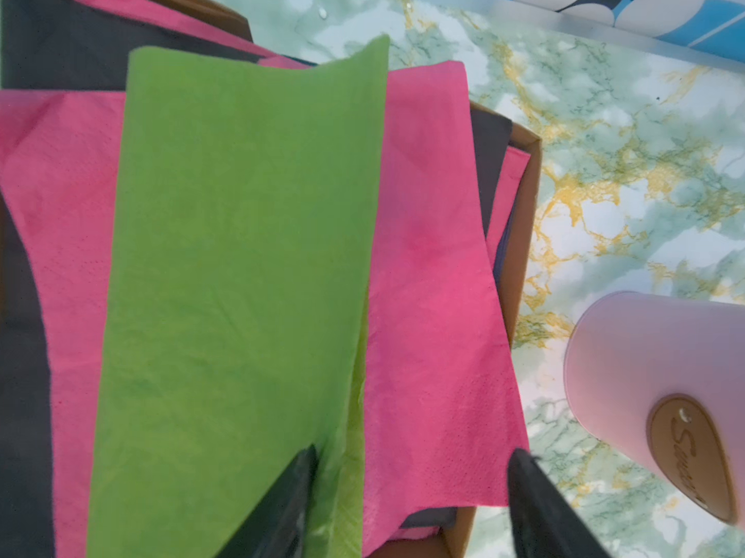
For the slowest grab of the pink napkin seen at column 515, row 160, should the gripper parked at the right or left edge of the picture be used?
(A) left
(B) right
A
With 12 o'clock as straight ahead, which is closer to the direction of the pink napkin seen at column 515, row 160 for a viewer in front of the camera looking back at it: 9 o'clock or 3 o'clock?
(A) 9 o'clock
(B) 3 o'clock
A
